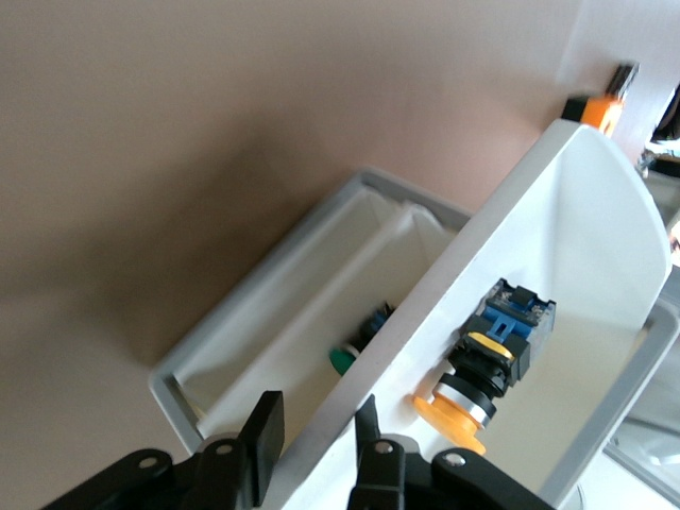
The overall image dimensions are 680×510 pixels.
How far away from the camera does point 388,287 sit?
40.1 centimetres

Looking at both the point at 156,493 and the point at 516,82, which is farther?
the point at 516,82

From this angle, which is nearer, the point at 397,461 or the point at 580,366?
the point at 397,461

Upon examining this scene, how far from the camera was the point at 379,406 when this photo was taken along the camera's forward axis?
7.85 inches

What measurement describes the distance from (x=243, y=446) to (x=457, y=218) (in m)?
0.282

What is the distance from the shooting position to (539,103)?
61.5 cm

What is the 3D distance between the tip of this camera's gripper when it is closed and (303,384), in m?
0.222

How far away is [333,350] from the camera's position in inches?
15.22

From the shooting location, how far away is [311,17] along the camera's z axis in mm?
306

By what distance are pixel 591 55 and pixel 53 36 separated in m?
0.737

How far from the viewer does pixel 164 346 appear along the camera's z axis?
1.203ft

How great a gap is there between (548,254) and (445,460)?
19.9cm

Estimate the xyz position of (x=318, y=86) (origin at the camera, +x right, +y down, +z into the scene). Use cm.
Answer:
(-2.1, -14.3, 34.0)

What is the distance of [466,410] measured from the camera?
0.206 m

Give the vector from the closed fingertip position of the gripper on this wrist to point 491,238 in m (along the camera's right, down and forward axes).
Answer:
(0.072, -0.071, 0.007)

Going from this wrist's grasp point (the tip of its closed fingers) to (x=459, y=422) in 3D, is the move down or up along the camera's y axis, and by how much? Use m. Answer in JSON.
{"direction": "down", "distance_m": 0.020}

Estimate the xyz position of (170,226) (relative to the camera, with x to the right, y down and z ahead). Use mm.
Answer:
(-132, -25, 314)

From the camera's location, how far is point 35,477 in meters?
0.342

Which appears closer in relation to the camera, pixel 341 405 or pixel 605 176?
pixel 341 405

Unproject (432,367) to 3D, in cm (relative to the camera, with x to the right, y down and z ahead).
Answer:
(4.9, 5.8, 22.3)

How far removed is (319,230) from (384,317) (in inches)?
4.20

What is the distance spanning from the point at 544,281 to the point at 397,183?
16.5 centimetres

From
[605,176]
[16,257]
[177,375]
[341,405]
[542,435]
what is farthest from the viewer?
[177,375]

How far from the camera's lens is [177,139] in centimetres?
28.5

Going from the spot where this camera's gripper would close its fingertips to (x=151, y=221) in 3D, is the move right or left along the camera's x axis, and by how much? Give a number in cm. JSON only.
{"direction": "left", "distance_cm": 13.1}

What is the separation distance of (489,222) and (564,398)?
0.209 m

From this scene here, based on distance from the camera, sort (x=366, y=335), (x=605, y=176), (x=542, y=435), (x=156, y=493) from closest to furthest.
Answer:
1. (x=156, y=493)
2. (x=605, y=176)
3. (x=542, y=435)
4. (x=366, y=335)
